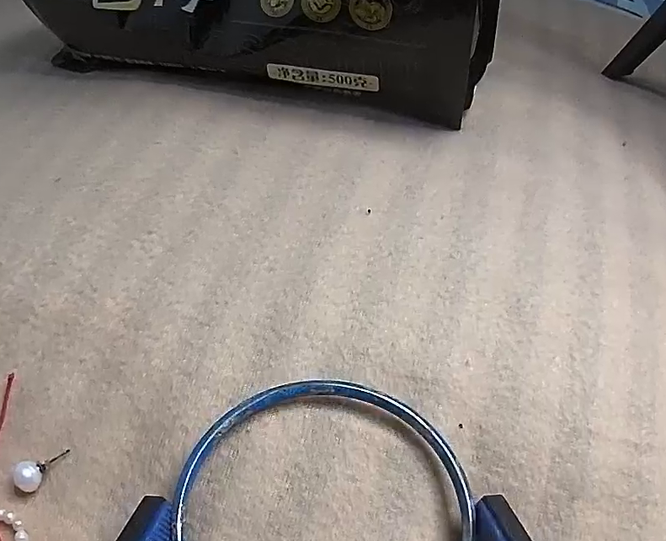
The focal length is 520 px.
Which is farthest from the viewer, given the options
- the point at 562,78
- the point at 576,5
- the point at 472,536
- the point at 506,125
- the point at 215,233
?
the point at 576,5

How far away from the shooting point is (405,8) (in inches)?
6.65

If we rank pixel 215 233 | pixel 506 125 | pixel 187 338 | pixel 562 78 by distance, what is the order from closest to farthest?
pixel 187 338 → pixel 215 233 → pixel 506 125 → pixel 562 78

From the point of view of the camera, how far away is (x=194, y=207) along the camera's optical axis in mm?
174

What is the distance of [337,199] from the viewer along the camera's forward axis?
0.175 meters

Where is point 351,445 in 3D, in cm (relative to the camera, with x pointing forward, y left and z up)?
(12.2, -0.5, -4.3)

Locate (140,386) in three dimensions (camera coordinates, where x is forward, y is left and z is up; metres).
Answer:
(0.132, 0.053, -0.030)

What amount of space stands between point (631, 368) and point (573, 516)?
51 millimetres

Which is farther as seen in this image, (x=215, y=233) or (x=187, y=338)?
(x=215, y=233)

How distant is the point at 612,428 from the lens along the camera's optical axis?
0.123 m

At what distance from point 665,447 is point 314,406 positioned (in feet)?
0.331

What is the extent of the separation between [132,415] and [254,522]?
0.045 m

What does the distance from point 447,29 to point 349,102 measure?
57 mm

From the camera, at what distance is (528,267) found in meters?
0.157

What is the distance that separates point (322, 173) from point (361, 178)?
14 millimetres

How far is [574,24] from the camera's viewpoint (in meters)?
0.285

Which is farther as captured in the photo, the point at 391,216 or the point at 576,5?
the point at 576,5

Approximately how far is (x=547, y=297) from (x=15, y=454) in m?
0.164

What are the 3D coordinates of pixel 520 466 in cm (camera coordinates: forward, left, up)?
(11.7, -4.8, -4.8)

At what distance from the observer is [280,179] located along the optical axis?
182 millimetres

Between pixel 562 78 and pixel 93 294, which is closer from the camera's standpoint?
pixel 93 294

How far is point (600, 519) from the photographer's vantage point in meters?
0.107

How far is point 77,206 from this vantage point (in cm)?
17.8
